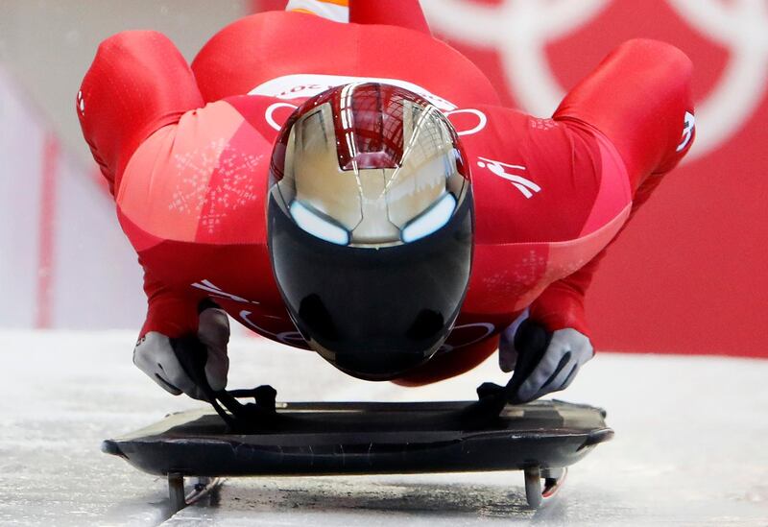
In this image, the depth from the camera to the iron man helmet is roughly 5.6 ft.
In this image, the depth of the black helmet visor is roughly 5.7 ft.
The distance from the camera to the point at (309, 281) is 5.7 ft.
